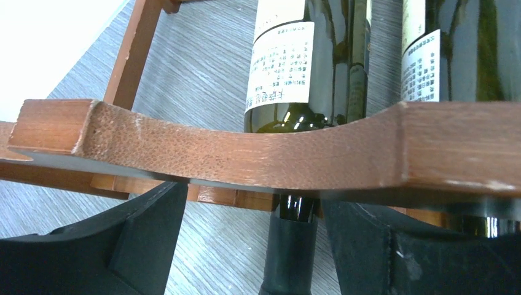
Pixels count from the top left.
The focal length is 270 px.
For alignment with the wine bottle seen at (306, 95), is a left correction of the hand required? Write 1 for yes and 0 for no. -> 0
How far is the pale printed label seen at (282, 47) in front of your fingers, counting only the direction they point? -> around 5.3 cm
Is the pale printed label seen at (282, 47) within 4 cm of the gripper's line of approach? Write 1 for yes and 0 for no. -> 0
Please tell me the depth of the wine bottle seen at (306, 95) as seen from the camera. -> around 13.4 cm
